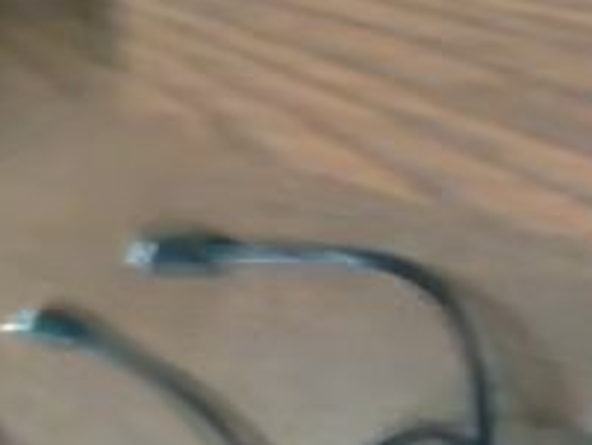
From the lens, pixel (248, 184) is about 14.5 inches away.
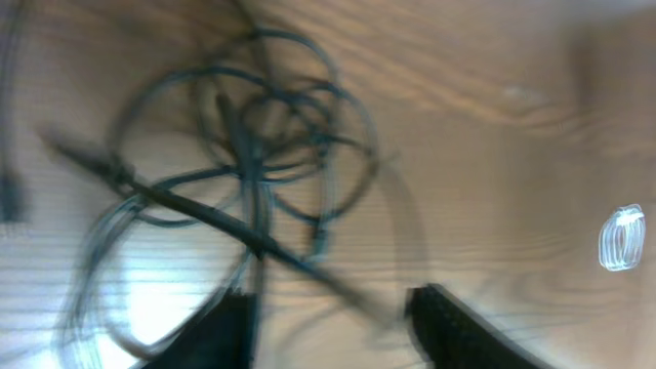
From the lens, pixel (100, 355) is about 7.8 inches away.
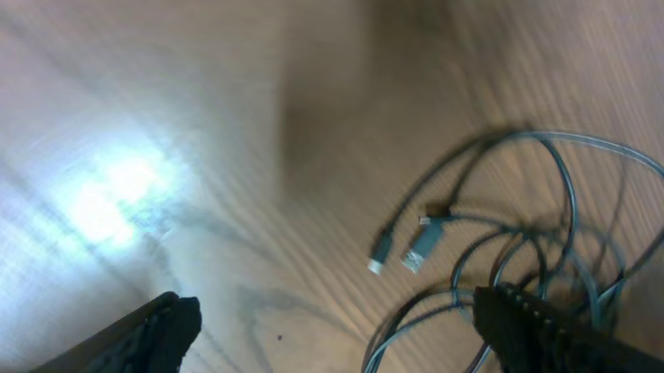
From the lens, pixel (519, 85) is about 10.1 inches away.
